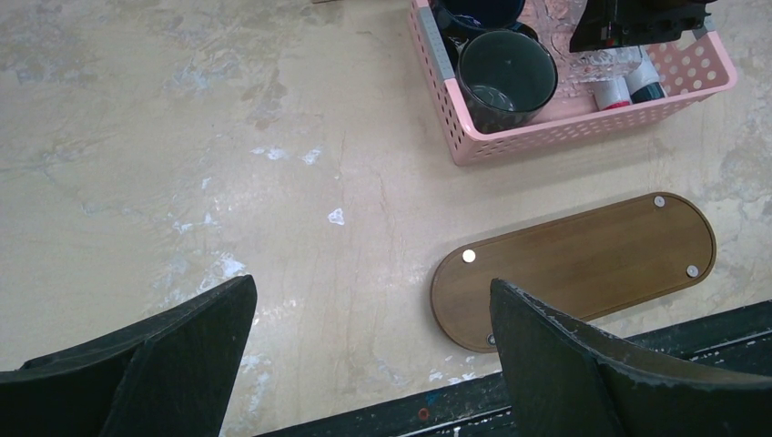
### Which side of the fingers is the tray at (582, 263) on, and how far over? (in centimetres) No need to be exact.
Right by 19cm

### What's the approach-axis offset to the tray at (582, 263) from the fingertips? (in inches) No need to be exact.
Approx. 6in

